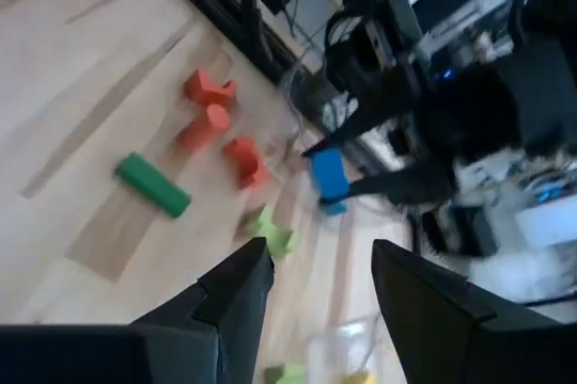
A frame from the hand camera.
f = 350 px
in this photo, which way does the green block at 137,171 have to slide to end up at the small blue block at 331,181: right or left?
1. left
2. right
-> 2. right
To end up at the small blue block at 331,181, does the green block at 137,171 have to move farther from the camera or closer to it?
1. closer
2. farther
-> 1. closer
